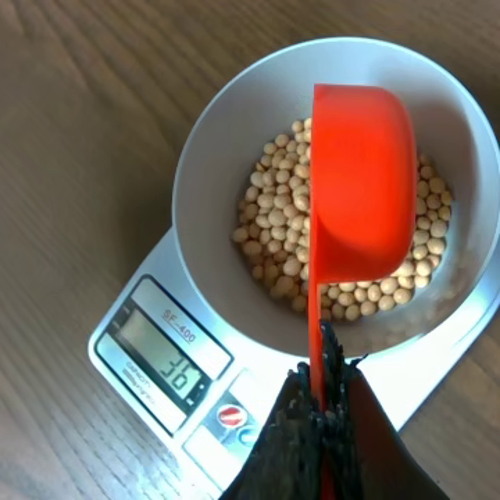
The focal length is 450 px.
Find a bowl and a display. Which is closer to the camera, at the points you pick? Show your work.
Bowl: pixel (265, 97), depth ≈ 18.6 cm
Display: pixel (164, 356), depth ≈ 23.3 cm
Compare the depths: 18.6 < 23.3
Closer to the camera: bowl
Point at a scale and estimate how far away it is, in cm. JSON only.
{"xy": [197, 377], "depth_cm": 22.8}
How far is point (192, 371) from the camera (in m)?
0.23
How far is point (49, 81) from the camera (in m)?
0.30
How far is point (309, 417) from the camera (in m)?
0.08
